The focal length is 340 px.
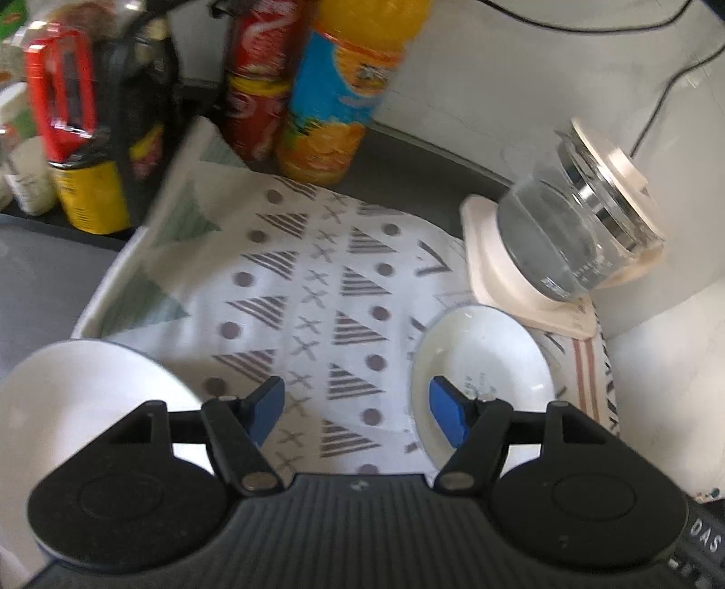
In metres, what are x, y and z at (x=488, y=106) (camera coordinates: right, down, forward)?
(0.146, -0.219, 0.313)

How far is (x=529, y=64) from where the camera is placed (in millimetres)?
252

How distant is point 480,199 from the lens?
392mm

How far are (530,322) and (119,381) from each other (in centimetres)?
38.9

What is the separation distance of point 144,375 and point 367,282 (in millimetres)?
204

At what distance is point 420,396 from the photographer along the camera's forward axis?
0.846 feet

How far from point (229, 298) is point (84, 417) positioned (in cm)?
15.3

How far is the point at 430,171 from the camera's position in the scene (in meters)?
0.38

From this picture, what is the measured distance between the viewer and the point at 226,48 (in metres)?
0.23

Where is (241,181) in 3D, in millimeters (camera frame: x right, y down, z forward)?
(-114, -118, 301)

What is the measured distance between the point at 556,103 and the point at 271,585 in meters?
0.44

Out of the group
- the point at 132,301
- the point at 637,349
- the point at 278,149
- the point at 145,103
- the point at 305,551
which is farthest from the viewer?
the point at 637,349

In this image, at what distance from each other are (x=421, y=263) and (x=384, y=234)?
47 millimetres

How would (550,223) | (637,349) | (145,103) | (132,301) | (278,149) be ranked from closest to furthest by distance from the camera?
(145,103) → (132,301) → (550,223) → (278,149) → (637,349)

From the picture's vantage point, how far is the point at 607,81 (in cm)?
23.7

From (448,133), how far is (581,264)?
0.21 m

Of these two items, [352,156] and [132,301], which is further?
[352,156]

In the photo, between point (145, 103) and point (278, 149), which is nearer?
point (145, 103)

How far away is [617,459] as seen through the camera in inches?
2.17

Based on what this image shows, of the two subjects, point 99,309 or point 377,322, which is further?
point 377,322

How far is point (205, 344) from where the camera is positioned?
0.23 m

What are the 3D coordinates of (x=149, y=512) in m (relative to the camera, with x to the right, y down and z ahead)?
(-0.038, 0.038, 0.043)

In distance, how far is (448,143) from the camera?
1.213 feet
